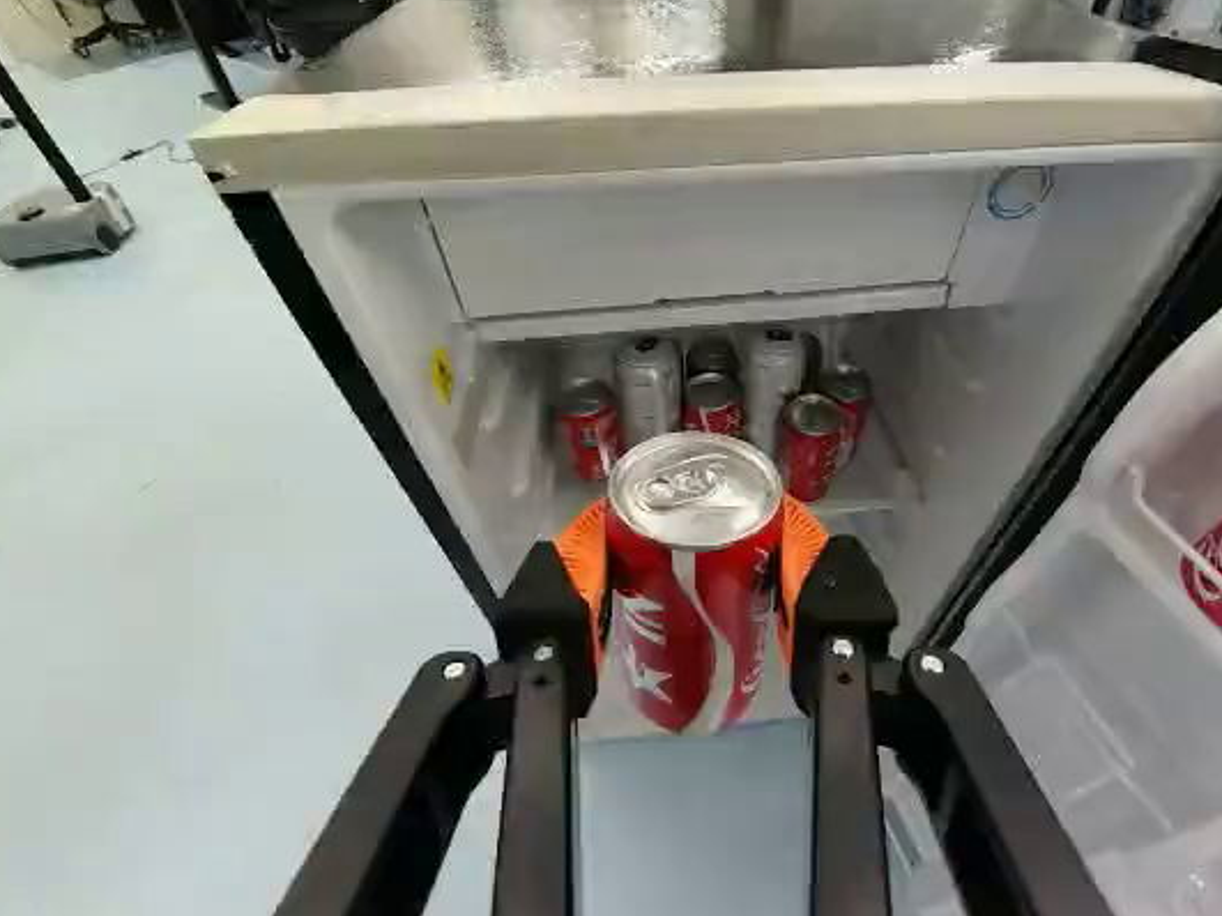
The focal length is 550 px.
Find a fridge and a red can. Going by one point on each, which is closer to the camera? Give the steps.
Fridge: at (730, 116), depth ≈ 21.2 cm
Red can: at (696, 638), depth ≈ 18.3 cm
Depths: 18.3 < 21.2
Closer: red can
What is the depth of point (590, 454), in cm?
53.0
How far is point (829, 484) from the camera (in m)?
0.555
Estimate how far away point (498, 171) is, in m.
0.219
